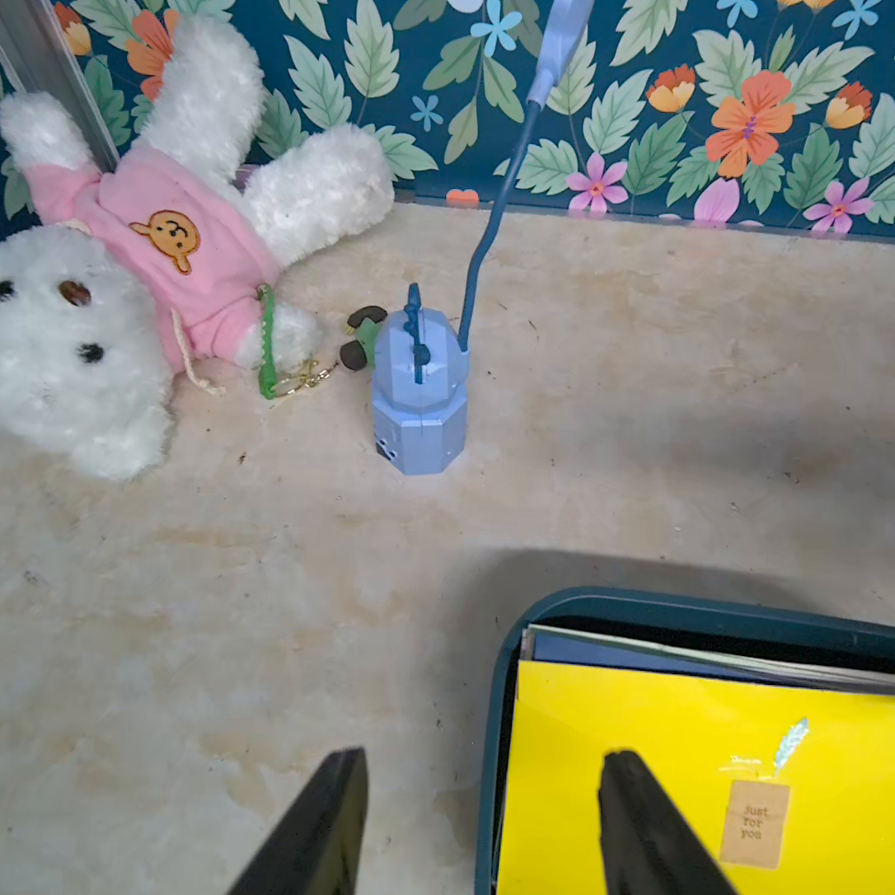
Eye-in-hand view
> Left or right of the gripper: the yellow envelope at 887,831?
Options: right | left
right
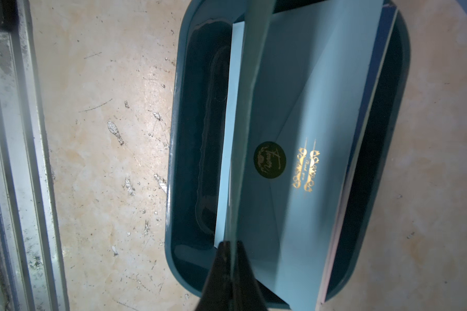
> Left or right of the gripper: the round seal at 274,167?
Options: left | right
right
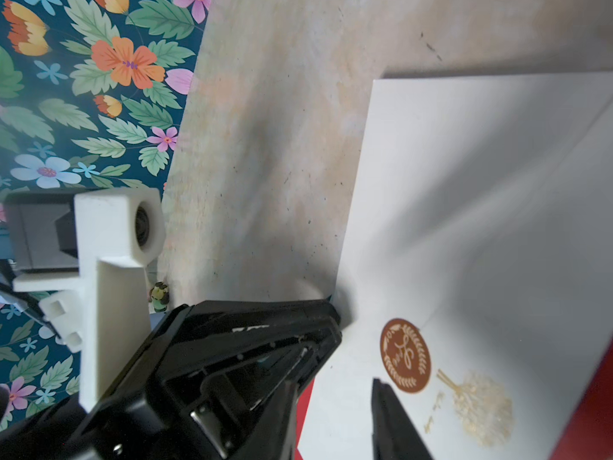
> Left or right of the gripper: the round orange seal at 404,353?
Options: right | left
right
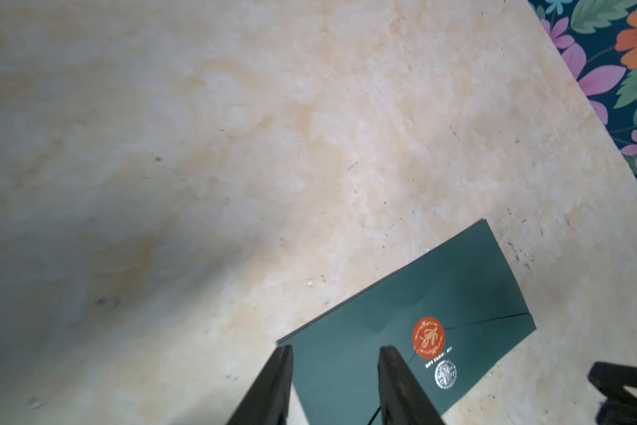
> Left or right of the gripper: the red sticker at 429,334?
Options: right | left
right
